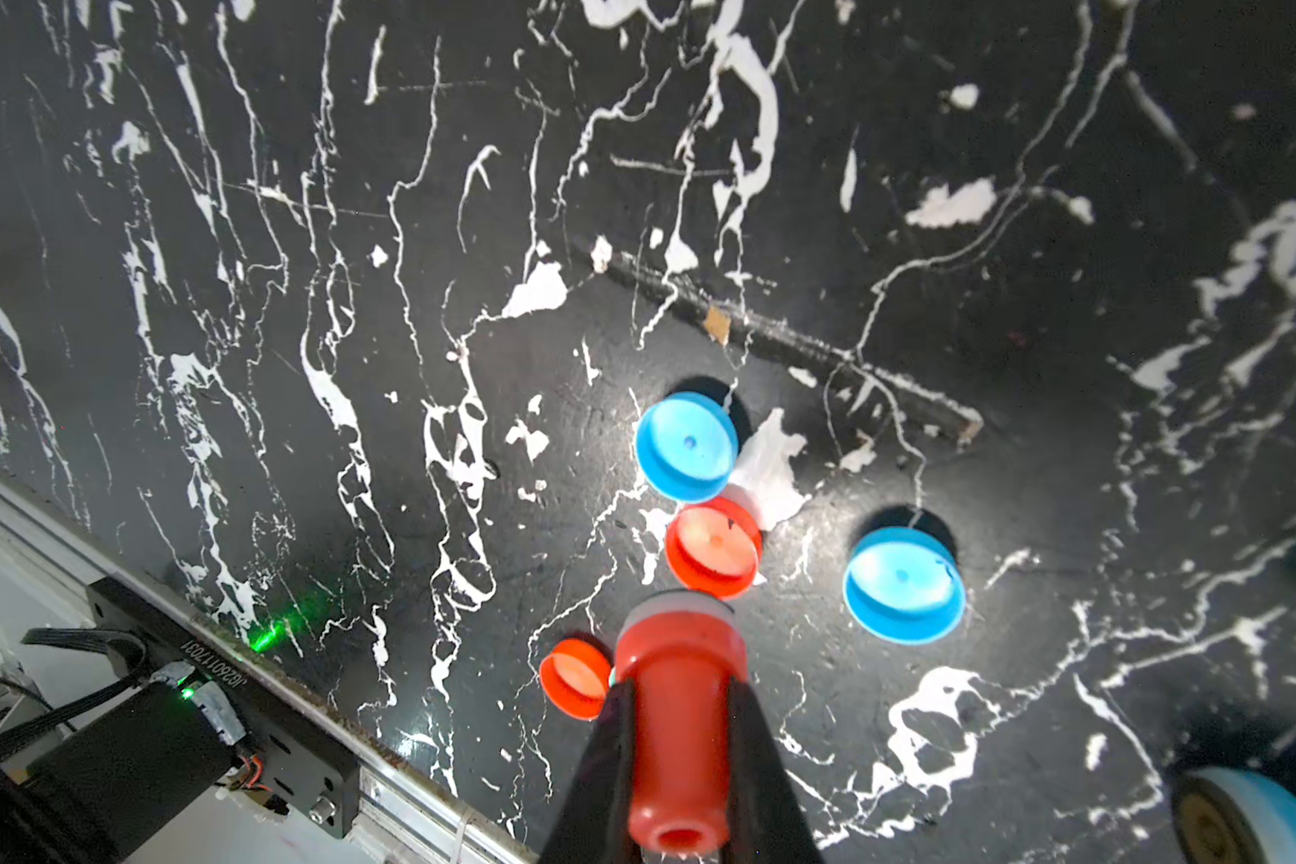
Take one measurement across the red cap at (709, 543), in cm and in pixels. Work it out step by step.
Actual size: about 2.6 cm
Edge pixels: (667, 529), (759, 560)
Size in the image = sqrt((759 - 667)^2 + (560 - 529)^2) = 97 px
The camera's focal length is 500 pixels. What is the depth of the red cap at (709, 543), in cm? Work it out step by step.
Distance from the camera = focal length * actual size / size in the image = 500 * 2.6 / 97 = 13.4 cm
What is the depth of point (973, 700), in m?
0.13
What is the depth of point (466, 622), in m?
0.19
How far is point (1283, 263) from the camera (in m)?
0.08
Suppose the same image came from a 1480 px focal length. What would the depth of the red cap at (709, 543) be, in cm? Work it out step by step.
Distance from the camera = focal length * actual size / size in the image = 1480 * 2.6 / 97 = 39.7 cm
